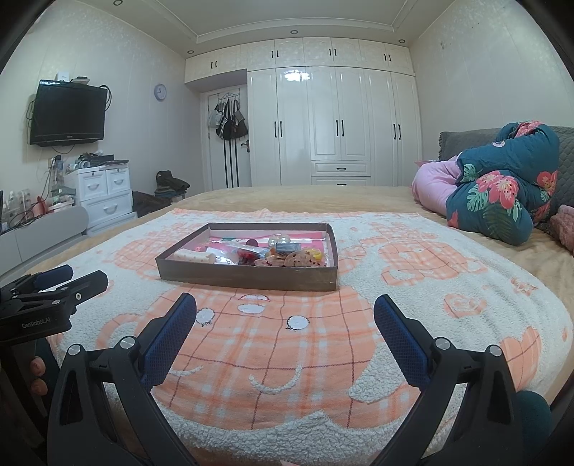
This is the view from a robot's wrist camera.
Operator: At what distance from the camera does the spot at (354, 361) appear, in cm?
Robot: Depth: 16.9cm.
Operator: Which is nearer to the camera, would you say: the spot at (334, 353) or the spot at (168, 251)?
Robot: Looks like the spot at (334, 353).
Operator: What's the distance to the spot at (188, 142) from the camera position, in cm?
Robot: I'd estimate 291.5cm.
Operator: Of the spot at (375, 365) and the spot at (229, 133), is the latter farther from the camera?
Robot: Yes
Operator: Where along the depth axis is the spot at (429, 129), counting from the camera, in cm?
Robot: Approximately 215.3cm.
